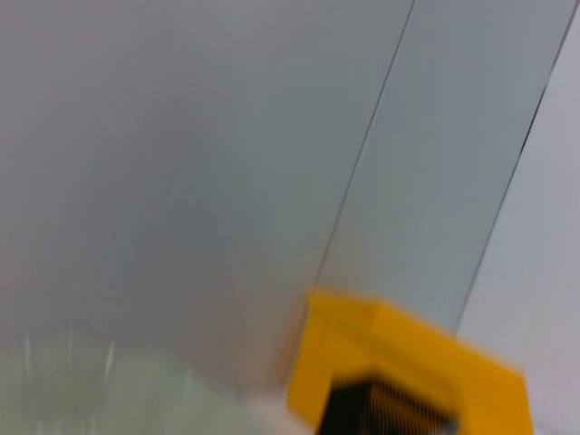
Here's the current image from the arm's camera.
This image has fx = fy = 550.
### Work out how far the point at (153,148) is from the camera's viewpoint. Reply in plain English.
43.1 centimetres from the camera.

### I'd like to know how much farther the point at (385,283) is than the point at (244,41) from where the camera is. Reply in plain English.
Approximately 26.3 centimetres.

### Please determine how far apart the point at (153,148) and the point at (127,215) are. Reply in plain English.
Roughly 5.6 centimetres.

